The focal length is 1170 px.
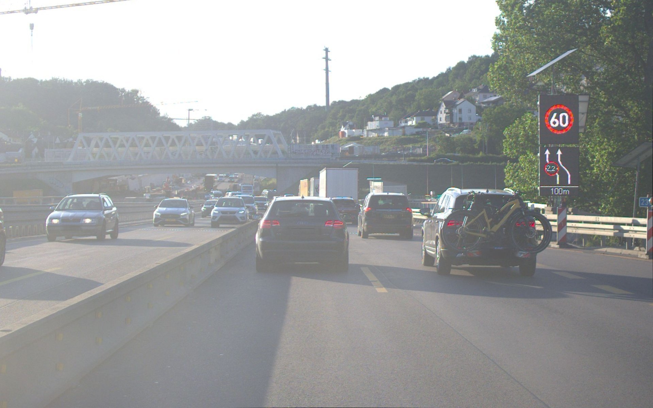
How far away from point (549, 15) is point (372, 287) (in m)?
56.8

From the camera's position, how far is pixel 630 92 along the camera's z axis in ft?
239

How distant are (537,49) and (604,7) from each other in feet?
16.7

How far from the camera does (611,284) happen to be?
771 inches

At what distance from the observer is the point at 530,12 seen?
7292cm

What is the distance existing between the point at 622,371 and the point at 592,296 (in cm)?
748

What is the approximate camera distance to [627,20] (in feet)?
216

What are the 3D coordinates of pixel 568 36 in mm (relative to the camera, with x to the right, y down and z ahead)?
(15494, -10272, 73956)

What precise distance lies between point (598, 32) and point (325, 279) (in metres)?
58.2

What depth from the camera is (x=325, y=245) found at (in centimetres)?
2018

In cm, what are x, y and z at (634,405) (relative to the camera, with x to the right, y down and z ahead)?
(223, 146, 836)

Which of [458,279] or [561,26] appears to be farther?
[561,26]

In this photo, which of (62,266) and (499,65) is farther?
(499,65)

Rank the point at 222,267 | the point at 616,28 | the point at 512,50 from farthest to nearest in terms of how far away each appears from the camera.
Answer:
the point at 512,50, the point at 616,28, the point at 222,267

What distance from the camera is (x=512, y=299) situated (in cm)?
1661

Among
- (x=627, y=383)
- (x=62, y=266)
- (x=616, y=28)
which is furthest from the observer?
(x=616, y=28)

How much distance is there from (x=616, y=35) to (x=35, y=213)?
37.6m

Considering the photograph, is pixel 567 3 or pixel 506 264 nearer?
pixel 506 264

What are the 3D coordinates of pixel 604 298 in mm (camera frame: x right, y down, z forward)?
(4129, 1438, 17203)

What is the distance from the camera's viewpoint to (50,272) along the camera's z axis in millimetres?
21118

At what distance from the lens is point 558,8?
248 ft

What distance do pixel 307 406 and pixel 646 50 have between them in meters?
70.3

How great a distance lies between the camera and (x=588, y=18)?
73541mm
